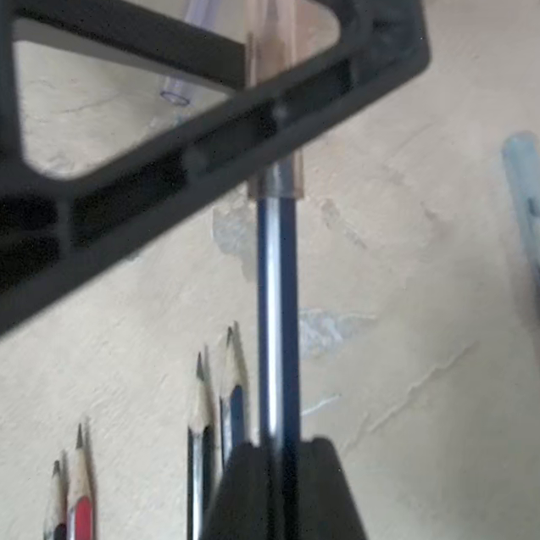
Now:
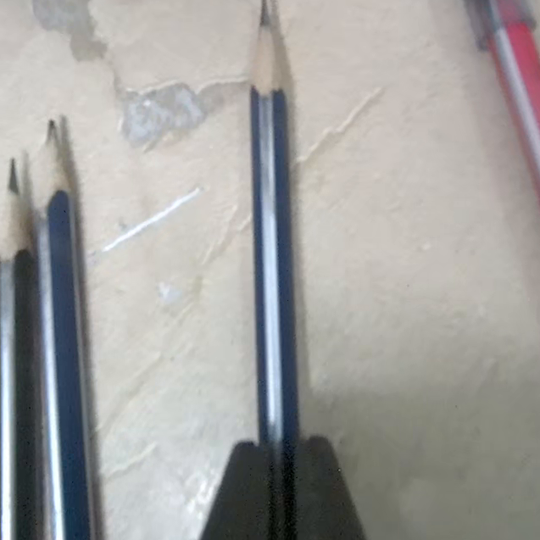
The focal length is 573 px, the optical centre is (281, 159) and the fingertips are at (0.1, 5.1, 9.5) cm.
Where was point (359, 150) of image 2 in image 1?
[458, 385]
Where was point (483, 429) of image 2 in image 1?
out of view
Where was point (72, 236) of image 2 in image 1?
[244, 418]
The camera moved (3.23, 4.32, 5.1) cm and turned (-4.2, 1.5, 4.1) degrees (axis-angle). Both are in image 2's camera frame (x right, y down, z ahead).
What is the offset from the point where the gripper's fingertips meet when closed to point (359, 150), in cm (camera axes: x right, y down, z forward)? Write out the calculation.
In image 1: (458, 385)
Lens distortion: small, but non-square pixels can throw off triangulation
Depth: about 10.7 cm
Right of the camera = (x - centre x) * depth / focal length = (359 - 281) * 10.7 / 573 = 1.5 cm
Down from the camera = (y - centre y) * depth / focal length = (150 - 159) * 10.7 / 573 = -0.2 cm
Offset = (right, down, depth) - fingertips = (1.5, -0.2, 10.7) - (0.1, 5.1, 9.5) = (1.4, -5.3, 1.2) cm
If I closed now, would that point be between the fingertips? no
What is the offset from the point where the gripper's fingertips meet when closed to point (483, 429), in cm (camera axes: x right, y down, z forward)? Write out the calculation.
In image 1: out of view, so can't triangulate
Depth: about 9.3 cm
Right of the camera: about 3.3 cm
Down from the camera: about 4.1 cm
Offset = (right, down, depth) - fingertips = (3.3, 4.1, 9.3) - (0.1, 5.1, 9.5) = (3.2, -1.0, -0.2) cm
If I closed now, would that point be between the fingertips? maybe
